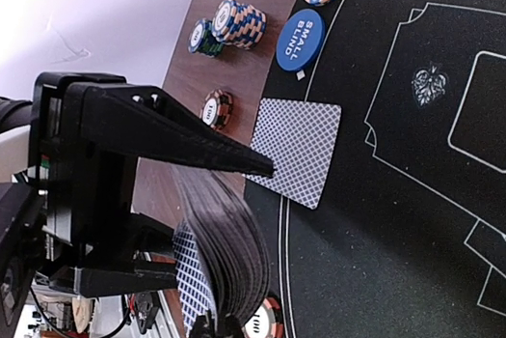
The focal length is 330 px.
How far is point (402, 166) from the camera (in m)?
0.137
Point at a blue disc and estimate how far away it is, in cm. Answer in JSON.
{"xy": [302, 35], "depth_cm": 21.5}
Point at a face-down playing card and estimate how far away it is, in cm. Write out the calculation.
Position in the image: (296, 131)
Edges: (281, 194), (302, 101)
Size in the image = √((302 − 281)² + (194 − 101)²) = 95 px
Real size ≈ 6.2 cm
Distance = focal length × real size ÷ size in the image = 330 × 6.2 ÷ 95 = 21.5 cm
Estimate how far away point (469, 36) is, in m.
0.110
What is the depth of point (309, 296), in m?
0.171
